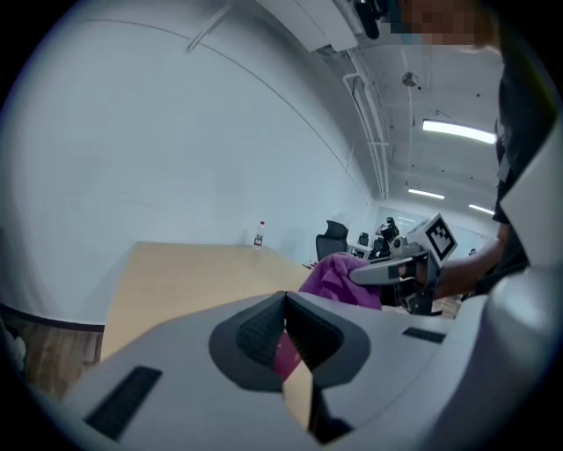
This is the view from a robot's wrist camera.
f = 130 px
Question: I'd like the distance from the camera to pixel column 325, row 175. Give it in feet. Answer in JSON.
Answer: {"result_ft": 5.9}

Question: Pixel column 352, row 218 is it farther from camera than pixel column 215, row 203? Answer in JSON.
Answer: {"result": true}

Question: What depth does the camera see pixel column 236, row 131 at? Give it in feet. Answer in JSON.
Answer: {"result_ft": 2.8}

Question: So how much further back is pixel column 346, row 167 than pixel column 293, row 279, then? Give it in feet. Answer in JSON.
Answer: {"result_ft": 5.0}

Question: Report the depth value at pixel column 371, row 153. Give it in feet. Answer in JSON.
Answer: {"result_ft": 7.4}

